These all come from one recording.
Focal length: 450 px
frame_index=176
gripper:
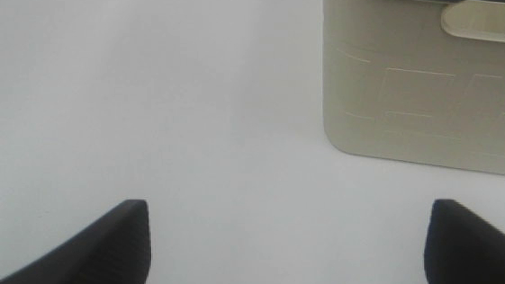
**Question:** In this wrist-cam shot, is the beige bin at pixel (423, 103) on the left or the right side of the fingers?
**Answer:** right

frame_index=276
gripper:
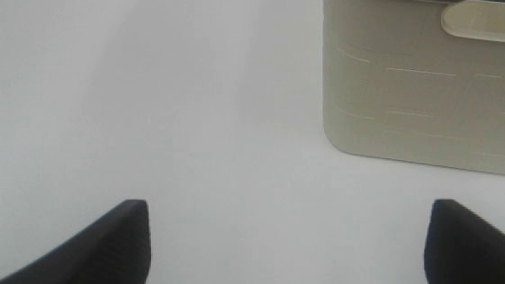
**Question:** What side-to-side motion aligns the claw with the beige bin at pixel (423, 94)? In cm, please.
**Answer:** 10.3cm right

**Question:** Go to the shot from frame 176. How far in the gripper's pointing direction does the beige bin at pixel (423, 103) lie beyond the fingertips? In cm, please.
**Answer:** 21.4cm

